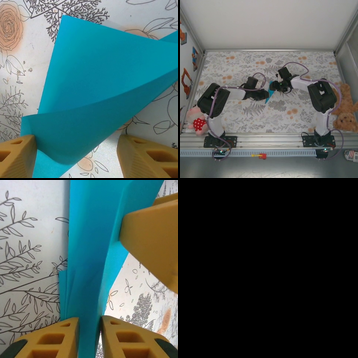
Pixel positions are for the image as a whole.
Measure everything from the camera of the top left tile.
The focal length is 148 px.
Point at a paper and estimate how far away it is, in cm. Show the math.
Position in the image: (106, 92)
Edges: (57, 35), (127, 120)
Size in the image = √((127 − 57)² + (120 − 35)²) = 110 px
Real size ≈ 7.1 cm
Distance = focal length × real size / size in the image = 148 × 7.1 / 110 = 9.6 cm
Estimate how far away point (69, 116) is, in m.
0.091
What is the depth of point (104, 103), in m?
0.085
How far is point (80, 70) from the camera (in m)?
0.095
